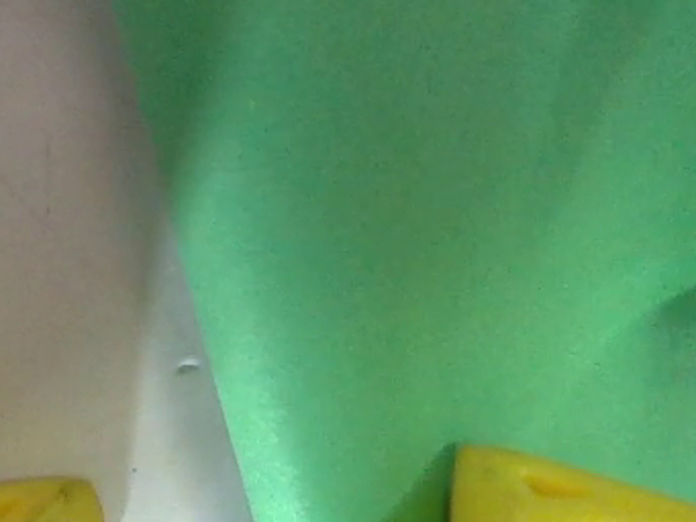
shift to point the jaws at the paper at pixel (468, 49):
Right 23 millimeters / up 48 millimeters
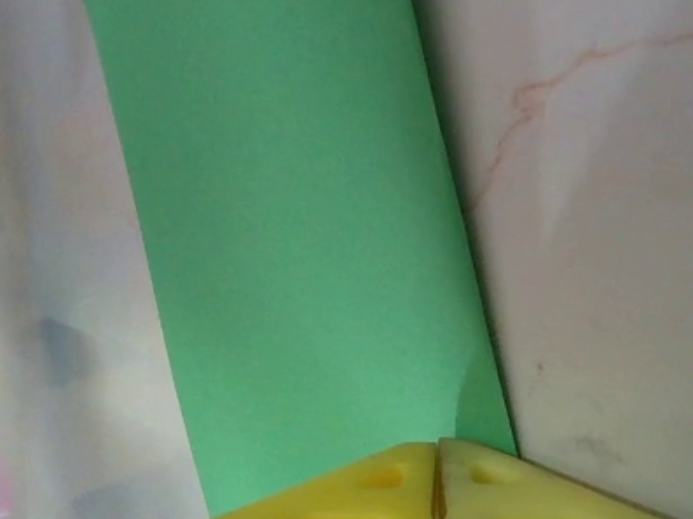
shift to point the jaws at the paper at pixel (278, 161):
Left 26 millimeters / up 32 millimeters
